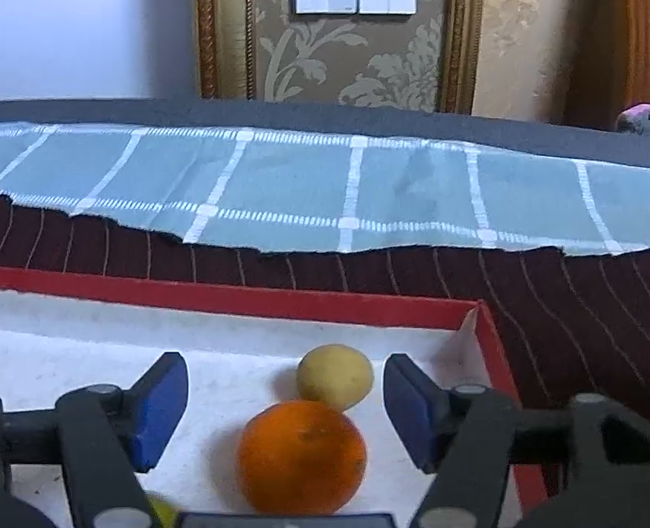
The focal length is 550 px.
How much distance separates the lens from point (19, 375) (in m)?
0.220

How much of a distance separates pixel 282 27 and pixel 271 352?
1.921ft

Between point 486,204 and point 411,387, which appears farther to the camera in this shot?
point 486,204

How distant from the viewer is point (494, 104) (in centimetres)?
89.1

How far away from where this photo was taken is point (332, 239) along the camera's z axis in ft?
1.094

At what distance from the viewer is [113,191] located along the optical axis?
37.3 centimetres

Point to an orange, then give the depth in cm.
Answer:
[302,456], 16.8 cm

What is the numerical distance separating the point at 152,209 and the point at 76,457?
302mm

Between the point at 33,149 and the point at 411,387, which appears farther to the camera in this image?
the point at 33,149

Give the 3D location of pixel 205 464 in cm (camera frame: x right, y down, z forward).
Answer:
(-4.3, 7.5, 19.5)

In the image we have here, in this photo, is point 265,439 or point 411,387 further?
point 265,439

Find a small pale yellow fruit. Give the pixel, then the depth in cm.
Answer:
(335,375), 20.6 cm

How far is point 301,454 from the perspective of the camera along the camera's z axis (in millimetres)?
168

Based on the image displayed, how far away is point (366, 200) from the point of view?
373 mm

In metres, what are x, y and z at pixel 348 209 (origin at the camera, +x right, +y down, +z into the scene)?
(0.015, -0.036, 0.363)

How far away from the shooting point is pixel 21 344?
0.234 meters

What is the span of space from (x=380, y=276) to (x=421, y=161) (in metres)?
0.150

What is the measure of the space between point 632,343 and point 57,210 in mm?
353

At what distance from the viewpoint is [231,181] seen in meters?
0.385
